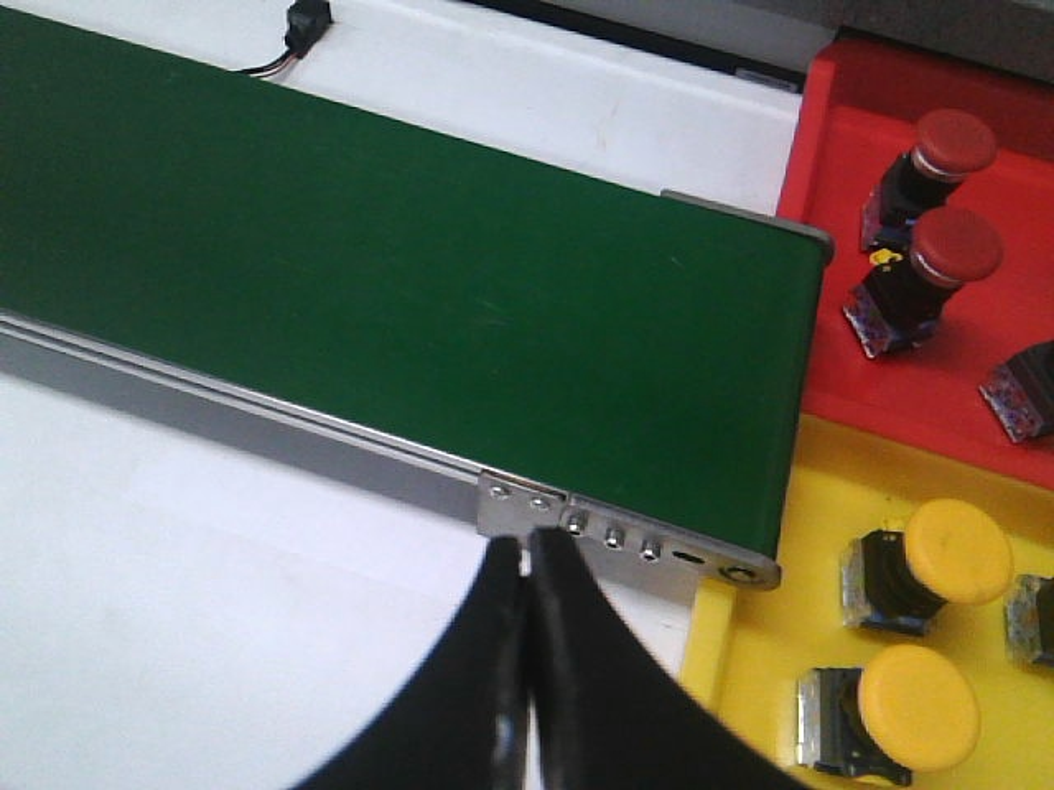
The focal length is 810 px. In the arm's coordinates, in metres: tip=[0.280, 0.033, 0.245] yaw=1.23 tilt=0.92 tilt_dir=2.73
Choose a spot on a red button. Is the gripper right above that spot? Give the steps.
Red button: at (957, 144)
Where the gripper would land: (490, 778)
Error right in the picture ≈ 0.212 m
Error up in the picture ≈ 0.253 m
Picture right, in the arm's axes = (cos(yaw), sin(yaw)) = (cos(1.23), sin(1.23)) = (0.334, 0.942)
Picture up, in the arm's axes = (-sin(yaw), cos(yaw)) = (-0.942, 0.334)
Move = error right · picture right + error up · picture up = 0.212 · (0.334, 0.942) + 0.253 · (-0.942, 0.334) = (-0.168, 0.284) m
New position = tip + move = (0.280, 0.033) + (-0.168, 0.284) = (0.112, 0.317) m
Length of the move = √((-0.168)² + 0.284²) = 0.330 m
Lined up (within 0.02 m)? 0.330 ≥ 0.02, so no
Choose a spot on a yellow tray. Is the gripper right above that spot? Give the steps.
Yellow tray: at (858, 484)
Where the gripper would land: (490, 778)
Error right in the picture ≈ 0.168 m
Error up in the picture ≈ 0.119 m
Picture right, in the arm's axes = (cos(yaw), sin(yaw)) = (cos(1.23), sin(1.23)) = (0.334, 0.942)
Picture up, in the arm's axes = (-sin(yaw), cos(yaw)) = (-0.942, 0.334)
Move = error right · picture right + error up · picture up = 0.168 · (0.334, 0.942) + 0.119 · (-0.942, 0.334) = (-0.056, 0.198) m
New position = tip + move = (0.280, 0.033) + (-0.056, 0.198) = (0.224, 0.231) m
Length of the move = √((-0.056)² + 0.198²) = 0.206 m
Lined up (within 0.02 m)? 0.206 ≥ 0.02, so no
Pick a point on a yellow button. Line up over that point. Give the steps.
Yellow button: at (919, 715)
Where the gripper would land: (490, 778)
Error right in the picture ≈ 0.133 m
Error up in the picture ≈ 0.010 m
Picture right, in the arm's axes = (cos(yaw), sin(yaw)) = (cos(1.23), sin(1.23)) = (0.334, 0.942)
Picture up, in the arm's axes = (-sin(yaw), cos(yaw)) = (-0.942, 0.334)
Move = error right · picture right + error up · picture up = 0.133 · (0.334, 0.942) + 0.010 · (-0.942, 0.334) = (0.035, 0.129) m
New position = tip + move = (0.280, 0.033) + (0.035, 0.129) = (0.315, 0.162) m
Length of the move = √(0.035² + 0.129²) = 0.134 m
Already lined up (within 0.02 m)? 0.134 ≥ 0.02, so no
